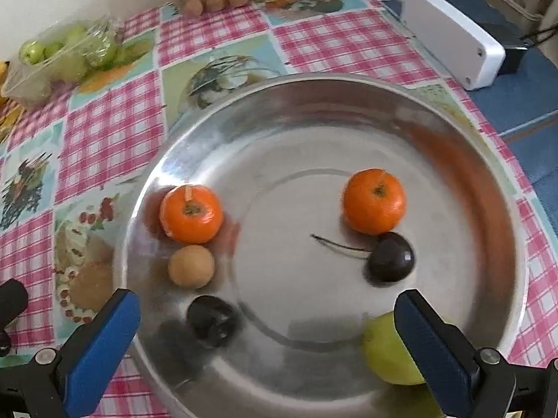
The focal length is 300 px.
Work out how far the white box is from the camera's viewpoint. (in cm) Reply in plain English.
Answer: The depth of the white box is 20 centimeters.
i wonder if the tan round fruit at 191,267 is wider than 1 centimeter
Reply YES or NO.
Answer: YES.
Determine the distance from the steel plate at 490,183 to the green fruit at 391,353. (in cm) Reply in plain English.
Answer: Going straight from the steel plate to the green fruit at 391,353 covers 11 centimeters.
